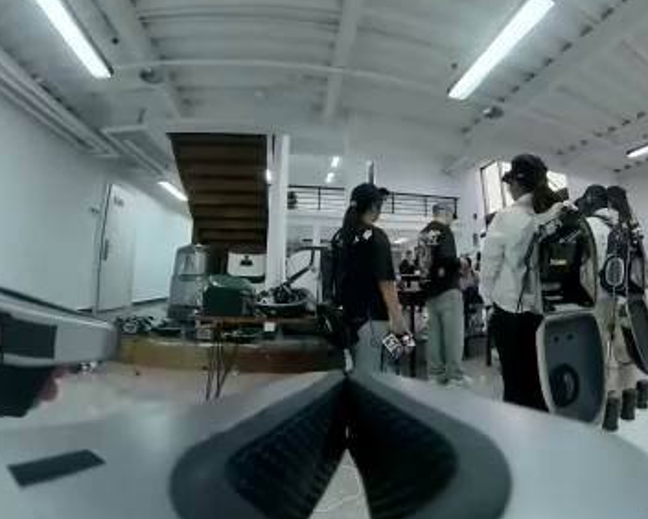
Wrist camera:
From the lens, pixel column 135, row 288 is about 16.0 ft away.
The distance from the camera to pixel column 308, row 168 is 13.8 ft.
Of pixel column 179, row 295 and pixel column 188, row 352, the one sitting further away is pixel column 179, row 295.
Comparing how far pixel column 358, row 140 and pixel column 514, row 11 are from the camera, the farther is pixel column 358, row 140.
